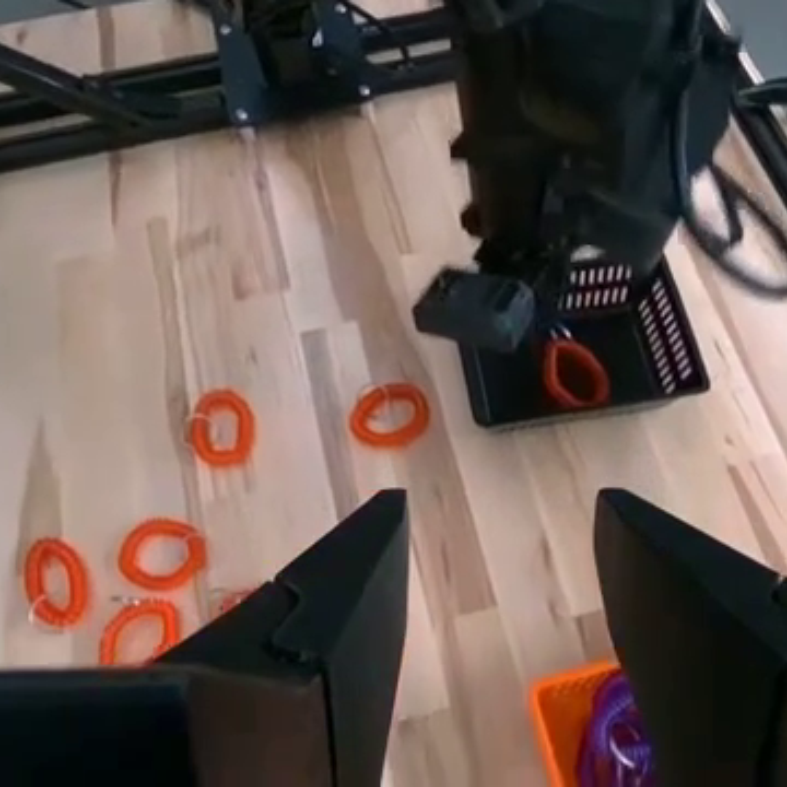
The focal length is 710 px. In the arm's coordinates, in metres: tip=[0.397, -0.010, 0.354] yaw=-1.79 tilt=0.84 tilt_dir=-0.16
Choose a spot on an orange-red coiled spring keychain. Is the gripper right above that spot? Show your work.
Orange-red coiled spring keychain: at (158, 527)
Going straight down, the gripper lands at: (500, 699)
Gap right in the picture ≈ -0.225 m
Gap up in the picture ≈ 0.104 m
Picture right, in the arm's axes = (cos(yaw), sin(yaw)) = (cos(-1.79), sin(-1.79)) = (-0.217, -0.976)
Picture up, in the arm's axes = (-sin(yaw), cos(yaw)) = (0.976, -0.217)
Move = gap right × picture right + gap up × picture up = -0.225 × (-0.217, -0.976) + 0.104 × (0.976, -0.217) = (0.150, 0.197) m
Target = tip + move = (0.397, -0.010) + (0.150, 0.197) = (0.547, 0.187) m
Distance to move = √(0.150² + 0.197²) = 0.248 m
Lined up (within 0.02 m)? 0.248 ≥ 0.02, so no
